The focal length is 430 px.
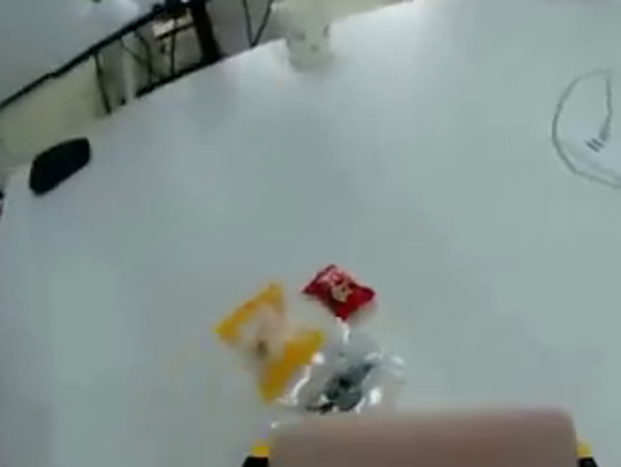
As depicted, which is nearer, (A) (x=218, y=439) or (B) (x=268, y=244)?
(A) (x=218, y=439)

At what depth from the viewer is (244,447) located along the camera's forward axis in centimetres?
22.5

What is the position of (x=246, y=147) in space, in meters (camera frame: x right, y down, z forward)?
(-0.067, -0.086, 0.432)

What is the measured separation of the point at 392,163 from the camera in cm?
36.7

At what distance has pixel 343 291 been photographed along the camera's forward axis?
0.882 ft

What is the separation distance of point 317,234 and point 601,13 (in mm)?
696

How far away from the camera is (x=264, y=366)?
9.46 inches

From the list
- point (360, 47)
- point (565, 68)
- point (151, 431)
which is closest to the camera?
point (151, 431)

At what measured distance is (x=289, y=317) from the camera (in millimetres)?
259

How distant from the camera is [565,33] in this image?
1.702 ft

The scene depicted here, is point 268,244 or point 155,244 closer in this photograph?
point 268,244

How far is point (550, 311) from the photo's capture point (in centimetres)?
23.5

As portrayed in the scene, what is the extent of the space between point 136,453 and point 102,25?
681mm

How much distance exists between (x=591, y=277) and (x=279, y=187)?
0.856 ft

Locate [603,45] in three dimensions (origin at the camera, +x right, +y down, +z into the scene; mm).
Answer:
(416, -283, 480)

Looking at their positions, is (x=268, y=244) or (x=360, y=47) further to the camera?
(x=360, y=47)

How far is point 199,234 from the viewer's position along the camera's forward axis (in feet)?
1.166

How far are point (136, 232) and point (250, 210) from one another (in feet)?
0.373

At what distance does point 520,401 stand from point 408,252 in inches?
5.10

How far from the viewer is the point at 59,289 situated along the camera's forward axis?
350mm

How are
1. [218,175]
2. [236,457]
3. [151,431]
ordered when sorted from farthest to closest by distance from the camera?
1. [218,175]
2. [151,431]
3. [236,457]

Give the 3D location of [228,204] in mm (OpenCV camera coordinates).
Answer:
(-73, -25, 375)

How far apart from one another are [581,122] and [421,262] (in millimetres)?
244
